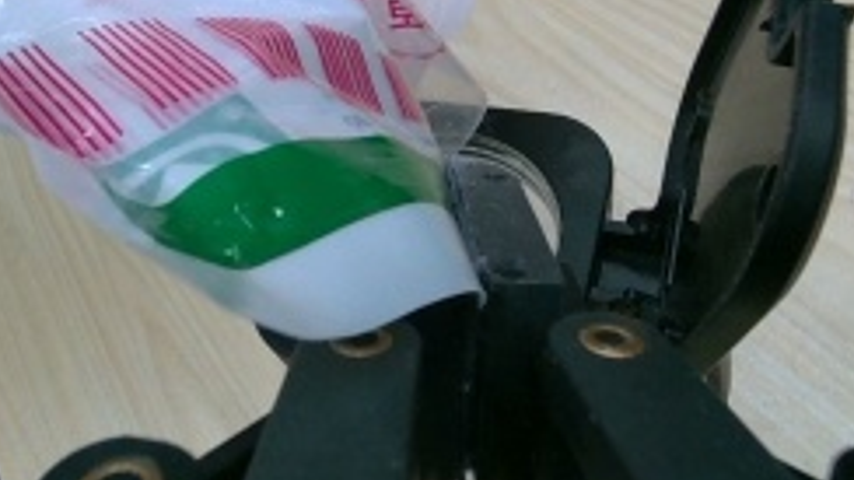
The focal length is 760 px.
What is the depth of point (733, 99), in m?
0.110
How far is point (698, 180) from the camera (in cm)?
14.5
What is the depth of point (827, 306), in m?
0.222
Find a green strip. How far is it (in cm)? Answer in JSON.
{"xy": [288, 194], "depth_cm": 8.1}
